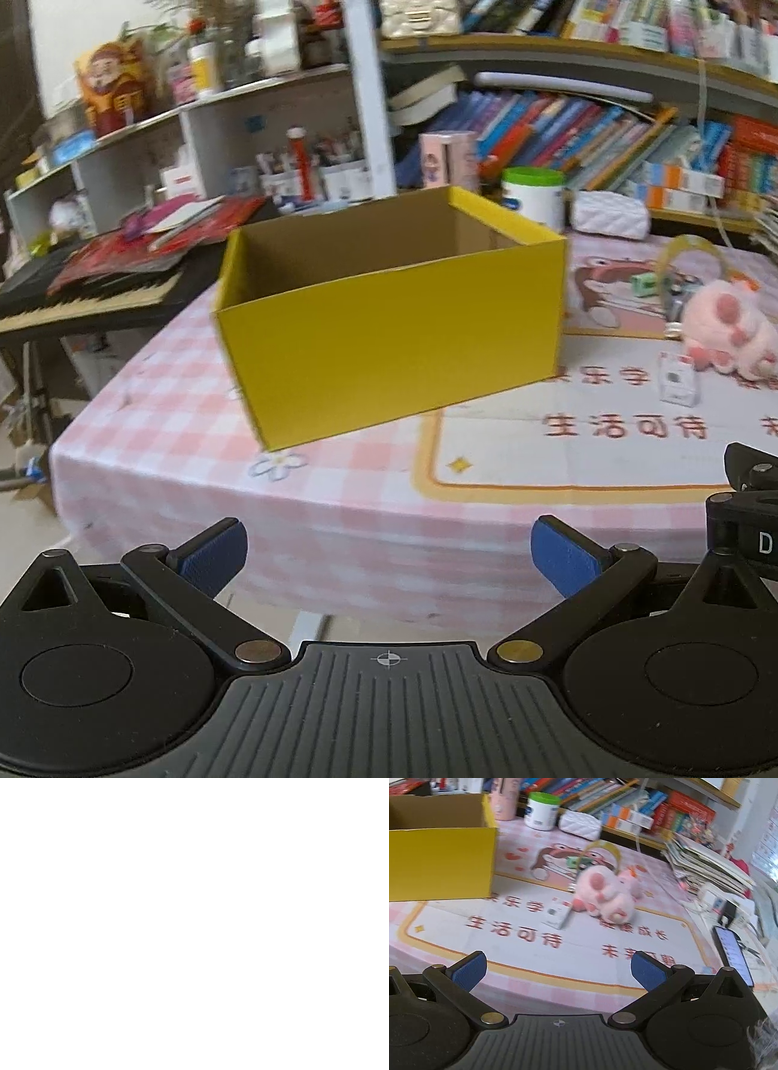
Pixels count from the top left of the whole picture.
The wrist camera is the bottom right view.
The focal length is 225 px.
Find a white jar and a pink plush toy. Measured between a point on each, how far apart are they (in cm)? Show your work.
White jar: at (541, 811), depth: about 59.4 cm
Pink plush toy: at (605, 892), depth: about 33.2 cm
Difference in the image plane: about 26.2 cm
Depth difference = 59.4 - 33.2 = 26.2 cm
Straight-line distance = sqrt(difference in the image plane^2 + depth difference^2) = sqrt(26.2^2 + 26.2^2) = 37.1 cm
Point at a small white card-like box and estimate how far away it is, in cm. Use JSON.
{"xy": [557, 914], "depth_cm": 32.9}
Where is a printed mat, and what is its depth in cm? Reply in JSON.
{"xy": [553, 938], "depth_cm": 31.2}
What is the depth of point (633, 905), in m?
0.35
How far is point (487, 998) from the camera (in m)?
0.23
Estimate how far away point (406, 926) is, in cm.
25.1
